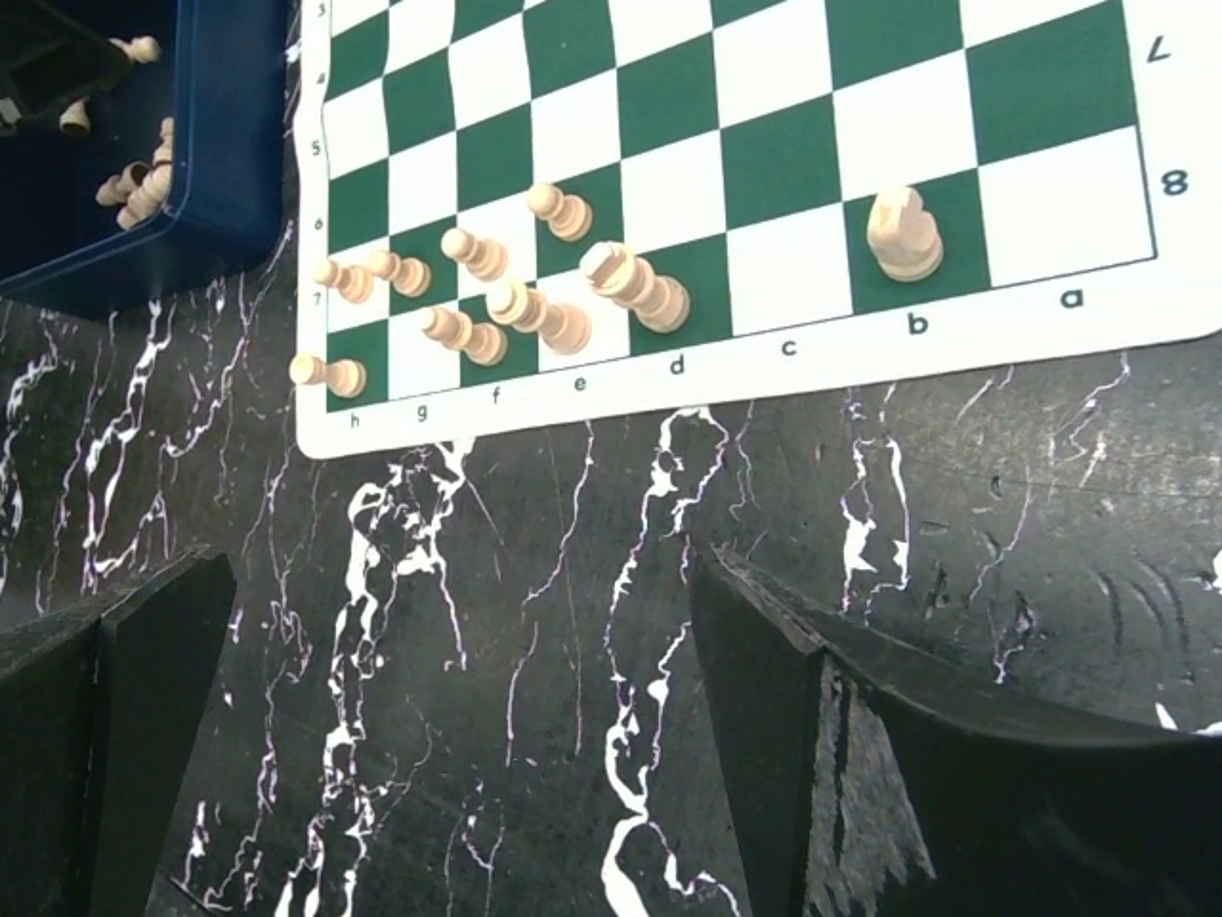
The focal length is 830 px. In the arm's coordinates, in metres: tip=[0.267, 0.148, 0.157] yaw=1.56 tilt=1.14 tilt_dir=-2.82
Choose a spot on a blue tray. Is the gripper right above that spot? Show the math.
Blue tray: pixel (88, 276)
Spot straight below the gripper: (727, 580)
Offset right in the image ≈ -0.307 m
Offset up in the image ≈ 0.158 m
Image right, in the arm's axes = (cos(yaw), sin(yaw)) = (cos(1.56), sin(1.56)) = (0.011, 1.000)
Image up, in the arm's axes = (-sin(yaw), cos(yaw)) = (-1.000, 0.011)
Move = offset right * image right + offset up * image up = -0.307 * (0.011, 1.000) + 0.158 * (-1.000, 0.011) = (-0.161, -0.305) m
Goal = tip + move = (0.267, 0.148) + (-0.161, -0.305) = (0.106, -0.157) m
Length of the move = sqrt((-0.161)^2 + (-0.305)^2) = 0.345 m
Lined up (within 0.02 m)? 0.345 >= 0.02, so no
